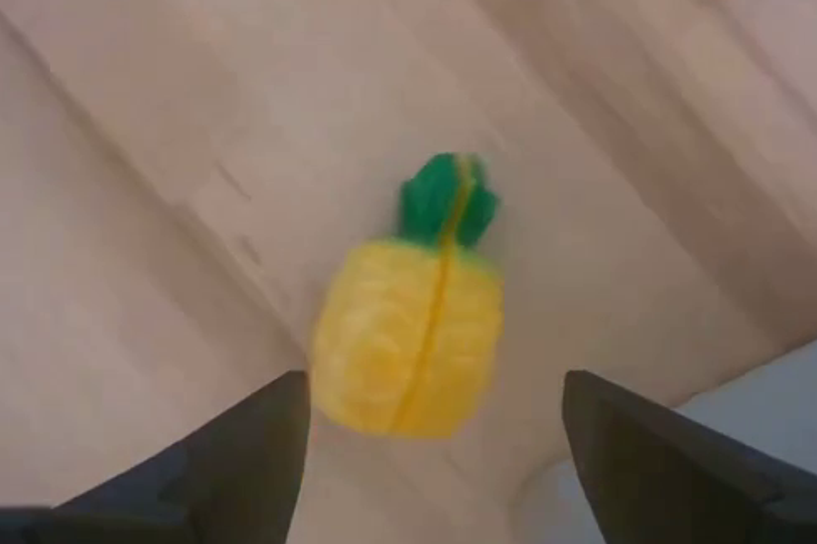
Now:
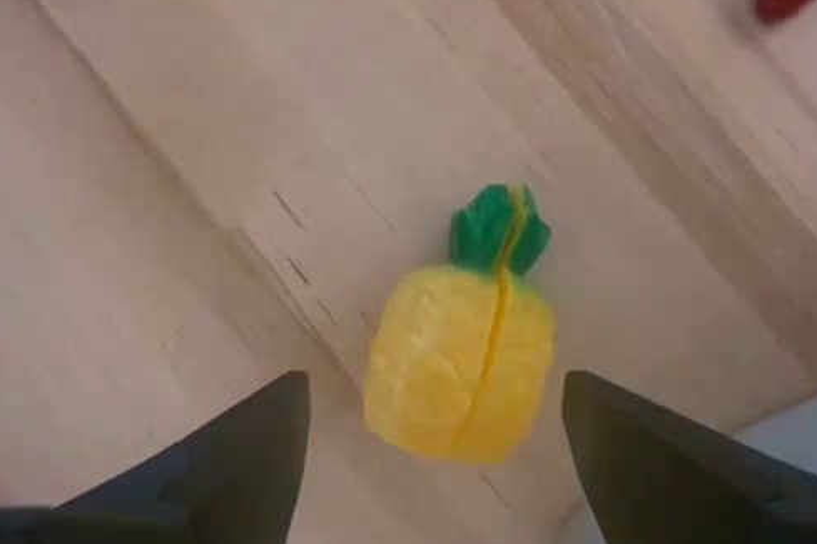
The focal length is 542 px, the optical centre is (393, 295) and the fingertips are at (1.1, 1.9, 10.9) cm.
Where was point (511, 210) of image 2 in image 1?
[457, 181]
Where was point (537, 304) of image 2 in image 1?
[483, 276]
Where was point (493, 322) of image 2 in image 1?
[436, 297]
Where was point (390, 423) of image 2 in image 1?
[335, 401]
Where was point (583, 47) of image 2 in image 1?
[537, 8]
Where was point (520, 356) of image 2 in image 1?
[465, 329]
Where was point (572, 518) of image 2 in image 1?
[530, 483]
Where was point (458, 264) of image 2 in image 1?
[403, 237]
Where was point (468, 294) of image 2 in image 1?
[412, 268]
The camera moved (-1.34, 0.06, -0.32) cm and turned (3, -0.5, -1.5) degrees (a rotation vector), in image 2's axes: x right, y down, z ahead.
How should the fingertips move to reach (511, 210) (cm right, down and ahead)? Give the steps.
In image 1: (457, 181)
Lens distortion: small
Corrected for the turn = (457, 181) rotated by (-3, 0.5, 1.5) degrees = (464, 212)
Disparity in x = 464 - 511 = -47 px
Pixels from centre = 464 - 393 = 71 px
Depth = (focal length * move right - pixels from centre * move ahead) / disparity = (542 * (-1.34) - 71 * (-0.32)) / (-47) = (-726.28 - (-22.72)) / (-47) = -703.56 / (-47) = 15.0 cm
Right of the camera = (x - centre x) * depth / focal length = (511 - 393) * 15.0 / 542 = 3.3 cm
Down from the camera = (y - centre y) * depth / focal length = (210 - 295) * 15.0 / 542 = -2.4 cm
Offset = (right, down, depth) - fingertips = (3.3, -2.4, 15.0) - (1.1, 1.9, 10.9) = (2.2, -4.3, 4.1) cm
Between the fingers? no
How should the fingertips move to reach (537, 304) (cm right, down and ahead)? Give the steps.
In image 1: (483, 276)
Lens distortion: small
Corrected for the turn = (483, 276) rotated by (-3, 0.5, 1.5) degrees = (488, 307)
Disparity in x = 488 - 537 = -49 px
Pixels from centre = 488 - 393 = 95 px
Depth = (focal length * move right - pixels from centre * move ahead) / disparity = (542 * (-1.34) - 95 * (-0.32)) / (-49) = (-726.28 - (-30.4)) / (-49) = -695.88 / (-49) = 14.2 cm
Right of the camera = (x - centre x) * depth / focal length = (537 - 393) * 14.2 / 542 = 3.8 cm
Down from the camera = (y - centre y) * depth / focal length = (304 - 295) * 14.2 / 542 = 0.2 cm
Offset = (right, down, depth) - fingertips = (3.8, 0.2, 14.2) - (1.1, 1.9, 10.9) = (2.7, -1.7, 3.3) cm
Between the fingers? no
